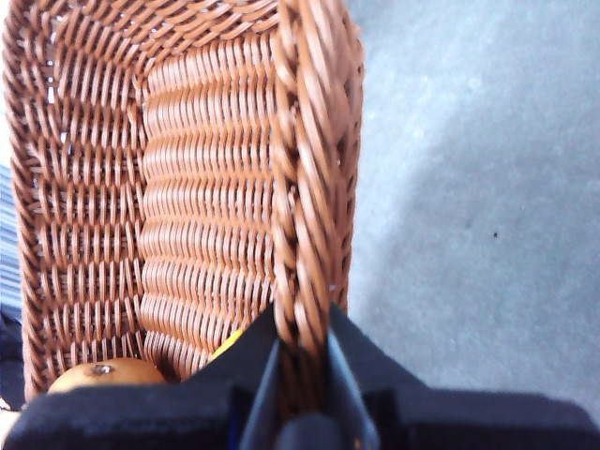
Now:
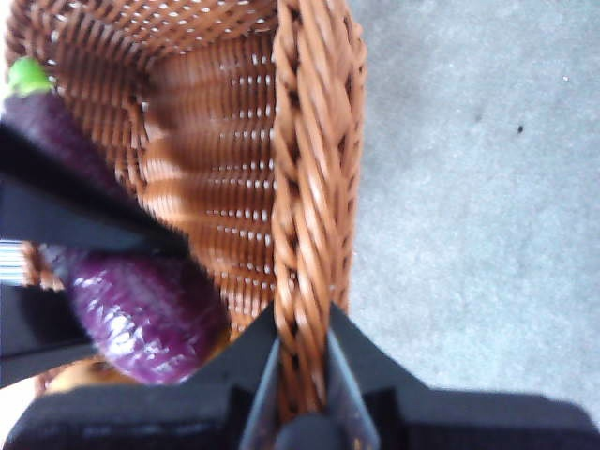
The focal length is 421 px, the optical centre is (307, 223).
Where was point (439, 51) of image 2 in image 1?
[444, 184]
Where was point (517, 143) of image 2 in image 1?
[493, 243]
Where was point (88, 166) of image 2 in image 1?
moved
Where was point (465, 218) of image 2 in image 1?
[459, 288]
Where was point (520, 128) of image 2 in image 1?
[495, 234]
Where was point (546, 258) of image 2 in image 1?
[512, 315]
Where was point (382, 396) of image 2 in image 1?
on the gripper
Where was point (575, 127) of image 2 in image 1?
[528, 236]
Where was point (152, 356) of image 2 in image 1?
hidden
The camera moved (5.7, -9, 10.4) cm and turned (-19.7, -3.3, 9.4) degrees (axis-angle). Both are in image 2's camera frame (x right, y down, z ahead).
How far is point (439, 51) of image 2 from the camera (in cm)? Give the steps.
In image 1: (444, 184)
Lens distortion: small
Corrected for the turn = (444, 184) rotated by (19.7, 3.3, -9.4) degrees = (466, -4)
Shift in y = -4 - 51 = -55 px
Pixels from centre = -4 - 223 = -227 px
Depth = (focal length · move down - pixels from centre · move ahead) / shift = (421 · (-9) - (-227) · 10.4) / (-55) = (-3789 - (-2360.8)) / (-55) = -1428.2 / (-55) = 26.0 cm
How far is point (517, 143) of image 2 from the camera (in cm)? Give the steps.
In image 1: (493, 243)
Lens distortion: small
Corrected for the turn = (493, 243) rotated by (19.7, 3.3, -9.4) degrees = (523, 57)
Shift in y = 57 - 143 = -86 px
Pixels from centre = 57 - 223 = -166 px
Depth = (focal length · move down - pixels from centre · move ahead) / shift = (421 · (-9) - (-166) · 10.4) / (-86) = (-3789 - (-1726.4)) / (-86) = -2062.6 / (-86) = 24.0 cm
